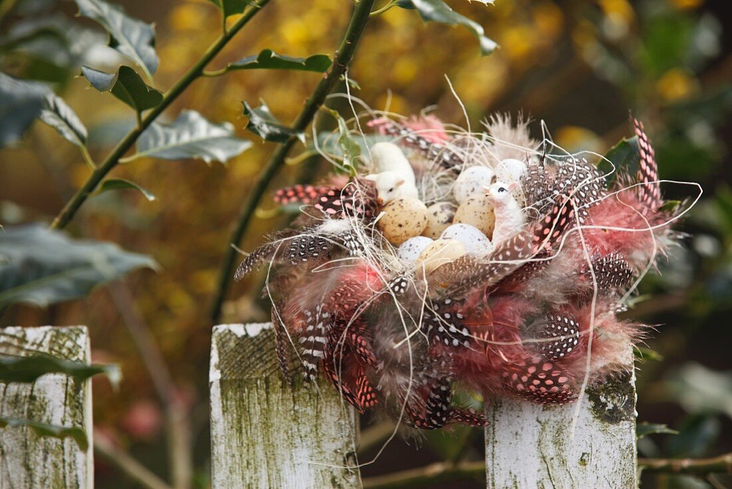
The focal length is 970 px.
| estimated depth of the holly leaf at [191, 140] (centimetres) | 64.6 |
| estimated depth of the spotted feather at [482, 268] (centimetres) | 50.8 |
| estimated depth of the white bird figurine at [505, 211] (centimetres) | 54.1 |
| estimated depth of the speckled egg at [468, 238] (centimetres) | 55.3 |
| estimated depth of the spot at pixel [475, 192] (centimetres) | 58.2 |
